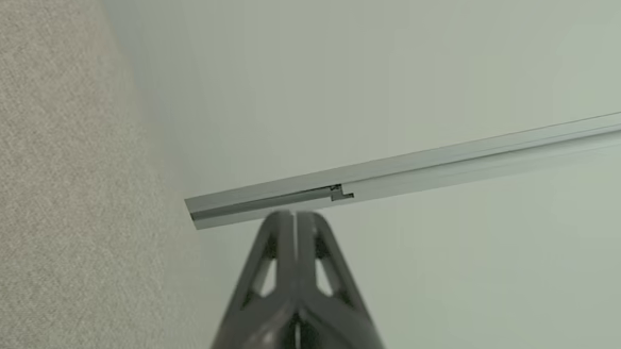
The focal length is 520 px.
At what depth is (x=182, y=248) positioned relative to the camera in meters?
0.413

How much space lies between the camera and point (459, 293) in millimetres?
895

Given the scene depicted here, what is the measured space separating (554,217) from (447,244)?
168 mm

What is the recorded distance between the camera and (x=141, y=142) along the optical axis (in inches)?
15.46

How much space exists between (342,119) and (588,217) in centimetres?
41.9

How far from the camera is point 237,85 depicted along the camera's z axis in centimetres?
69.9

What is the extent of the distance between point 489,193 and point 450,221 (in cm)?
7.5

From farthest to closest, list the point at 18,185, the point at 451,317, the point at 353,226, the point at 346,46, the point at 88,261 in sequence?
1. the point at 451,317
2. the point at 353,226
3. the point at 346,46
4. the point at 88,261
5. the point at 18,185

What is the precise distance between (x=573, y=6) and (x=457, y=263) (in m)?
0.424

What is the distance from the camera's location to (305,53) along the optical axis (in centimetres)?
67.5

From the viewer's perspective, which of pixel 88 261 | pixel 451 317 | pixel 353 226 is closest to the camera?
pixel 88 261

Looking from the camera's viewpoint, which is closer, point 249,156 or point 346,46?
point 346,46

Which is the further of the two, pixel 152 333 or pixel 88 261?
pixel 152 333

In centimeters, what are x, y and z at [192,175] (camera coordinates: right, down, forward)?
(-17.4, 0.1, 77.2)

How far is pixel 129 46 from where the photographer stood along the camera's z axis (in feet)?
2.189

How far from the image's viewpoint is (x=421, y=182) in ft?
2.565

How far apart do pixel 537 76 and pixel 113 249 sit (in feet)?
1.942

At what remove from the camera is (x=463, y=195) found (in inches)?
31.34

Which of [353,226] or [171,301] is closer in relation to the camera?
[171,301]

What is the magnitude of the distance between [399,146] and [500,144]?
14.2 centimetres

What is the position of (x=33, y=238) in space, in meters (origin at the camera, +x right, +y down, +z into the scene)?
(-0.124, 0.029, 0.230)

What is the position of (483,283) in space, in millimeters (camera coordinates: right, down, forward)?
(293, 185, 884)

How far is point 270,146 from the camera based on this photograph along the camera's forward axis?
0.748m
